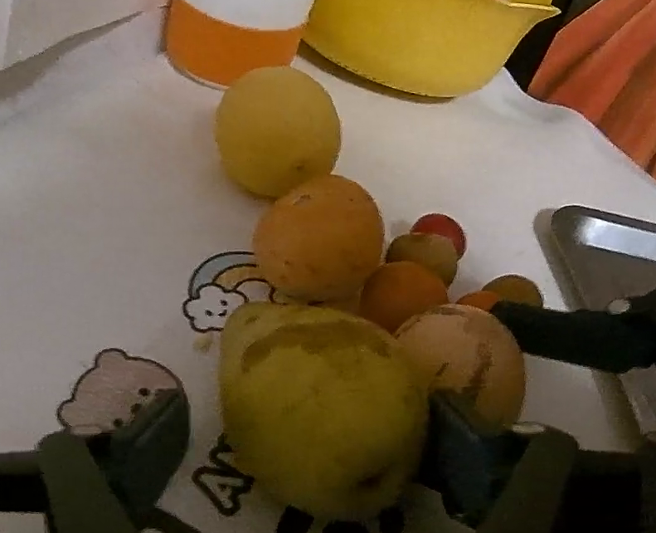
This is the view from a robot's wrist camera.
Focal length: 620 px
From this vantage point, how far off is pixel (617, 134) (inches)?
about 29.1 in

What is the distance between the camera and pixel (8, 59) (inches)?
about 8.3 in

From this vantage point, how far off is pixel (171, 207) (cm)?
about 23.9 cm

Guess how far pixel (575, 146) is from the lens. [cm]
about 46.8 cm

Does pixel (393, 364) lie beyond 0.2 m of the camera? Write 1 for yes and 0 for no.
0

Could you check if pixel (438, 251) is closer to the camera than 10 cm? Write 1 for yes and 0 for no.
0

